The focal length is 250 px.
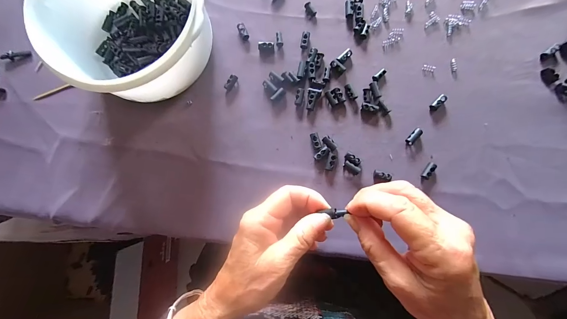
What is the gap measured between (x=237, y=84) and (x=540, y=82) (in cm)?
33.5

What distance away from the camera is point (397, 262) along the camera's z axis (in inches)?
6.94

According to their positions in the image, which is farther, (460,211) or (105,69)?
(105,69)

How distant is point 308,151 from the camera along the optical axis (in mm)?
282

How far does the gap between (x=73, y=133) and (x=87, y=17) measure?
0.429 feet

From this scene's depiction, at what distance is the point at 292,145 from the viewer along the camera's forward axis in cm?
28.4

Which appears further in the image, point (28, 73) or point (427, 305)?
point (28, 73)

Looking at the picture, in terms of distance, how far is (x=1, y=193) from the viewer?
28.7cm

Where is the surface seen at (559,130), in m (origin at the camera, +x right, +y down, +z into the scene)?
(0.296, -0.031, 0.270)

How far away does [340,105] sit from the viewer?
286mm

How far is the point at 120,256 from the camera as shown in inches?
19.46

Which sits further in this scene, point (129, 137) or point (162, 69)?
point (129, 137)

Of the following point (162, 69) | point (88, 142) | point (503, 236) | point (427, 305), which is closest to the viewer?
point (427, 305)

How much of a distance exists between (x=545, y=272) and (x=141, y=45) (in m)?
0.490

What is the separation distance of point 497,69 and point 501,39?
0.036 m

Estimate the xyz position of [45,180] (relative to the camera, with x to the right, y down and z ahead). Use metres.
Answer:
(-0.273, 0.024, 0.288)

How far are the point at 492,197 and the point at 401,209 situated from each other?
17.7 centimetres

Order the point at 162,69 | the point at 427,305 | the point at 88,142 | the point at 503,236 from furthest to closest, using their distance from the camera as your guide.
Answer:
the point at 88,142 > the point at 503,236 > the point at 162,69 > the point at 427,305

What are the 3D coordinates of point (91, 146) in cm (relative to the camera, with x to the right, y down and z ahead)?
(-22.3, -1.5, 29.1)

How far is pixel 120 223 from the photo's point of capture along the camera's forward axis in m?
0.279

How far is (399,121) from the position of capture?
281mm

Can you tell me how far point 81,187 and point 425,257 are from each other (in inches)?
13.56

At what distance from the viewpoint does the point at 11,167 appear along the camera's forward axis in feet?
0.957
